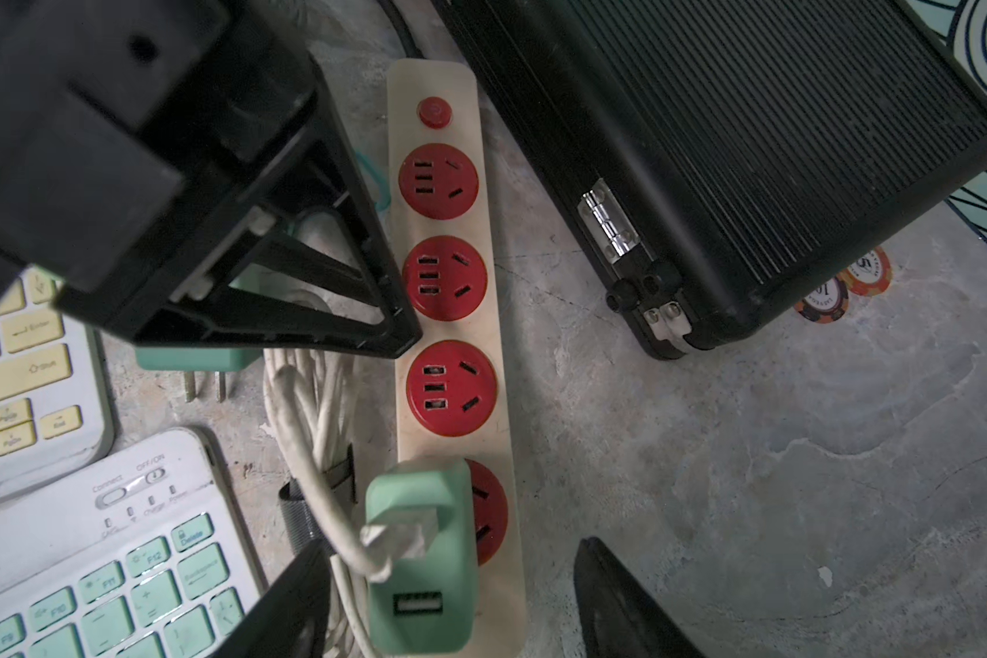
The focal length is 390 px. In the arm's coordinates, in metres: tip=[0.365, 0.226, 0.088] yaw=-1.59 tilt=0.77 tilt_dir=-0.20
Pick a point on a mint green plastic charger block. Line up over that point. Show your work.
Mint green plastic charger block: pixel (424, 603)
Where the gripper would land: (446, 562)
Offset right in the image ≈ -0.005 m
Offset up in the image ≈ -0.009 m
Image right, in the arm's axes = (cos(yaw), sin(yaw)) = (cos(-1.59), sin(-1.59)) = (-0.019, -1.000)
Image up, in the arm's axes = (-sin(yaw), cos(yaw)) = (1.000, -0.019)
Move = offset right · image right + offset up · image up = -0.005 · (-0.019, -1.000) + (-0.009) · (1.000, -0.019) = (-0.009, 0.005) m
New position = tip + move = (0.365, 0.226) + (-0.009, 0.005) = (0.356, 0.231) m
Distance to move = √((-0.009)² + 0.005²) = 0.010 m
Lined up already (within 0.02 m)? 0.010 < 0.02, so yes
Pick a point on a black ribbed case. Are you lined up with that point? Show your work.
Black ribbed case: pixel (739, 137)
Where the gripper would land: (446, 562)
Offset right in the image ≈ 0.131 m
Offset up in the image ≈ 0.152 m
Image right, in the arm's axes = (cos(yaw), sin(yaw)) = (cos(-1.59), sin(-1.59)) = (-0.019, -1.000)
Image up, in the arm's axes = (-sin(yaw), cos(yaw)) = (1.000, -0.019)
Move = offset right · image right + offset up · image up = 0.131 · (-0.019, -1.000) + 0.152 · (1.000, -0.019) = (0.150, -0.134) m
New position = tip + move = (0.365, 0.226) + (0.150, -0.134) = (0.515, 0.092) m
Distance to move = √(0.150² + (-0.134)²) = 0.201 m
Lined up (within 0.02 m)? 0.201 ≥ 0.02, so no
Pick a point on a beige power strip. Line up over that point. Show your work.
Beige power strip: pixel (417, 78)
Where the gripper would land: (446, 562)
Offset right in the image ≈ -0.009 m
Offset up in the image ≈ 0.195 m
Image right, in the arm's axes = (cos(yaw), sin(yaw)) = (cos(-1.59), sin(-1.59)) = (-0.019, -1.000)
Image up, in the arm's axes = (-sin(yaw), cos(yaw)) = (1.000, -0.019)
Move = offset right · image right + offset up · image up = -0.009 · (-0.019, -1.000) + 0.195 · (1.000, -0.019) = (0.195, 0.005) m
New position = tip + move = (0.365, 0.226) + (0.195, 0.005) = (0.560, 0.231) m
Distance to move = √(0.195² + 0.005²) = 0.195 m
Lined up already (within 0.02 m)? 0.195 ≥ 0.02, so no
